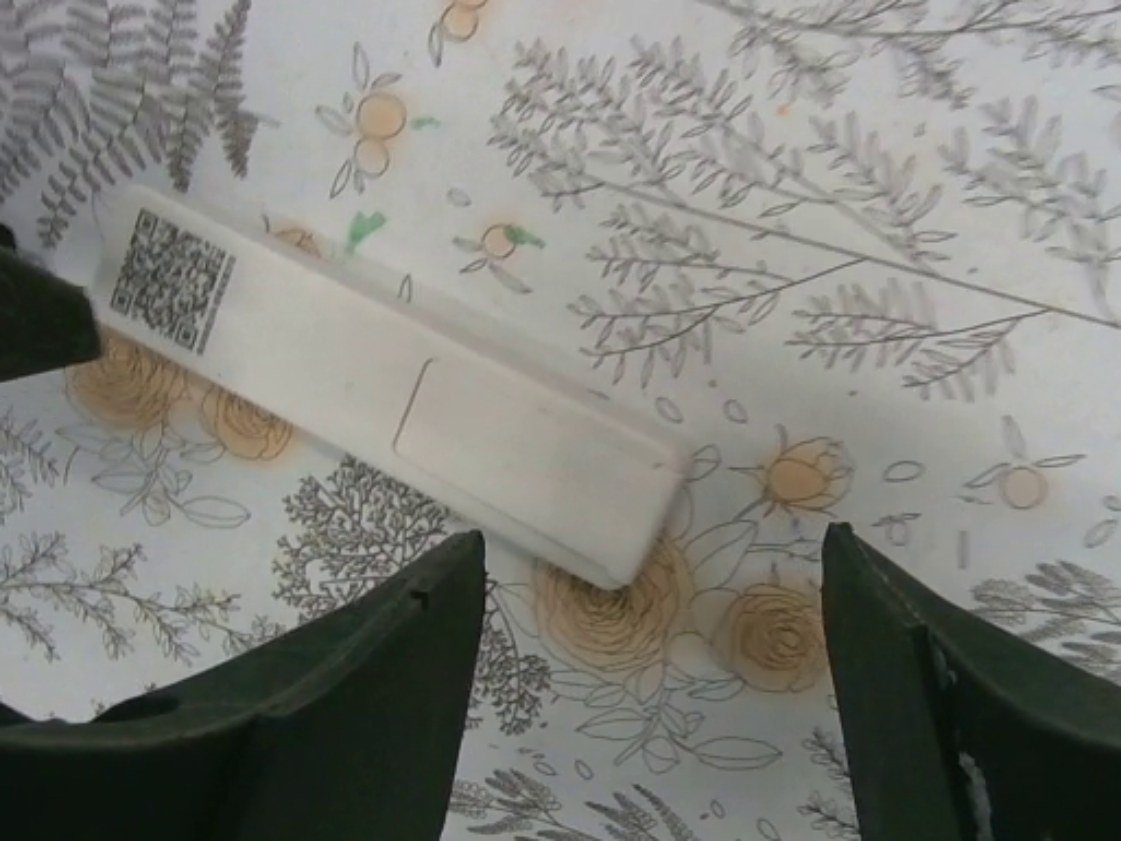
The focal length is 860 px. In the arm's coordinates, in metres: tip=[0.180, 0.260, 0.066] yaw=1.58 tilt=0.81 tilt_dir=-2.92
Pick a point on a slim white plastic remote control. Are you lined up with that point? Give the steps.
Slim white plastic remote control: pixel (420, 389)
Where the gripper would land if it went straight down: (706, 506)
Offset right in the image ≈ -0.060 m
Offset up in the image ≈ 0.028 m
Image right, in the arm's axes = (cos(yaw), sin(yaw)) = (cos(1.58), sin(1.58)) = (-0.009, 1.000)
Image up, in the arm's axes = (-sin(yaw), cos(yaw)) = (-1.000, -0.009)
Move = offset right × image right + offset up × image up = -0.060 × (-0.009, 1.000) + 0.028 × (-1.000, -0.009) = (-0.027, -0.060) m
Goal = tip + move = (0.180, 0.260) + (-0.027, -0.060) = (0.153, 0.200) m
Length of the move = √((-0.027)² + (-0.060)²) = 0.066 m
Lined up (within 0.02 m)? 0.066 ≥ 0.02, so no
